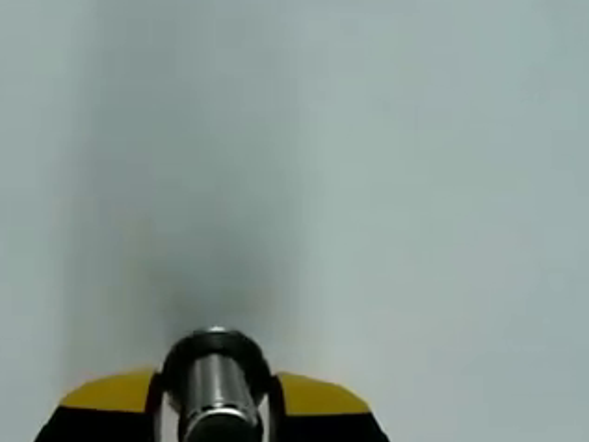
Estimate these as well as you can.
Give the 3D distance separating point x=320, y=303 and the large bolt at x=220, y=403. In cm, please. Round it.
8 cm
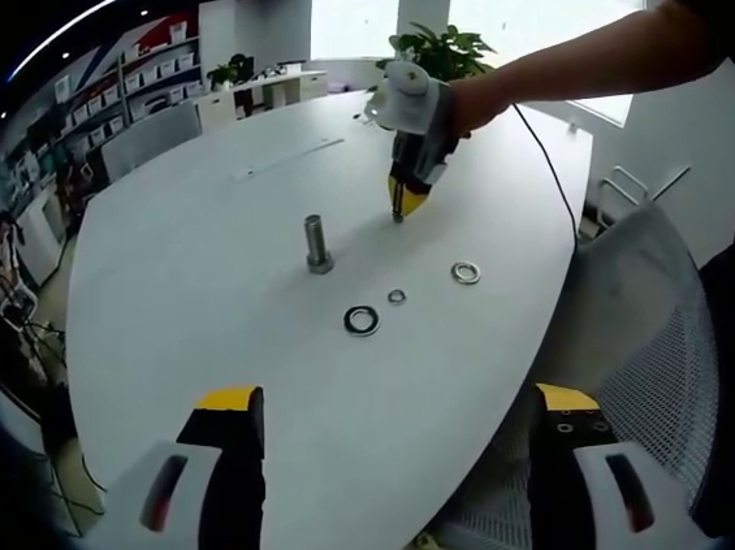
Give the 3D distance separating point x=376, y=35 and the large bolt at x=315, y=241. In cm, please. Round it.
339 cm
